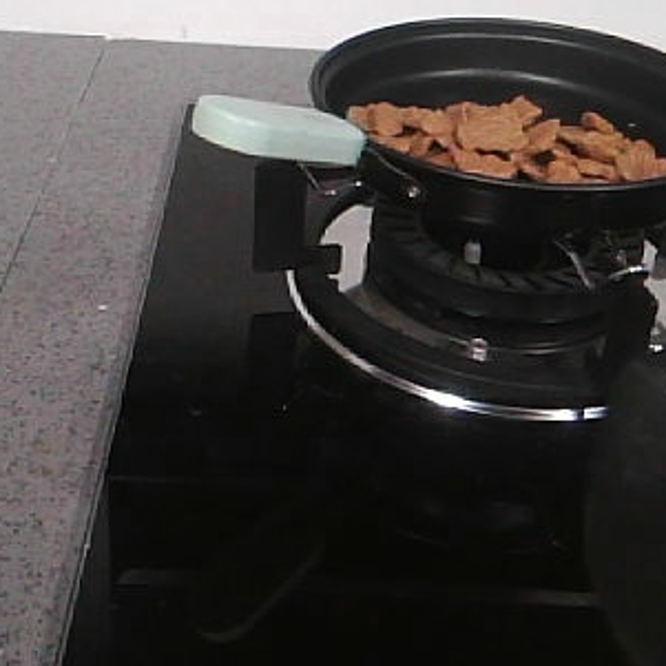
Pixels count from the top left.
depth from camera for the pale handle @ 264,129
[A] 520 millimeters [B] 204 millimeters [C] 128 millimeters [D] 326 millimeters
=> D
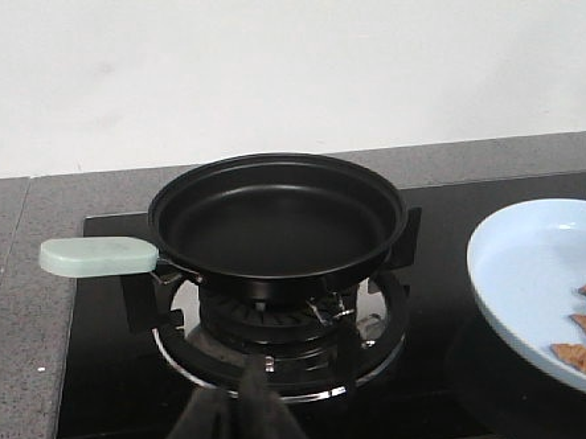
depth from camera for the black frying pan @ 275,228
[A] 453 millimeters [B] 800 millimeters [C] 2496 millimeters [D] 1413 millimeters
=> A
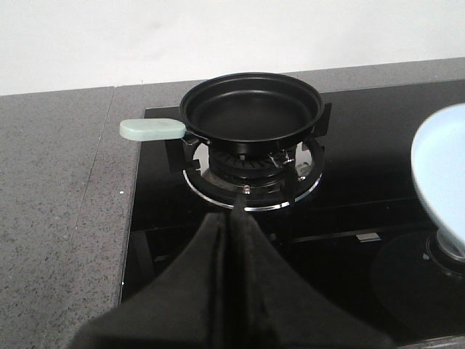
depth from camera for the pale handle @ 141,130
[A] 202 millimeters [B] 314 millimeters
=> B
